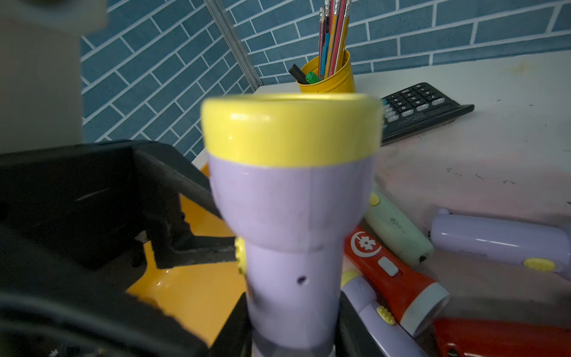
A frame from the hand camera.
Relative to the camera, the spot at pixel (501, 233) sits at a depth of 180 mm.
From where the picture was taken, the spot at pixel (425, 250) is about 198 mm away.
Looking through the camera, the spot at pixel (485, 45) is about 368 mm away.
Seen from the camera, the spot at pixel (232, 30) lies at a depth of 653 mm.
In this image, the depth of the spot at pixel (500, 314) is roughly 174 mm.
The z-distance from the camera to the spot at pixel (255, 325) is 76 mm.
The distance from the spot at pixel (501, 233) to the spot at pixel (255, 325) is 229 mm.
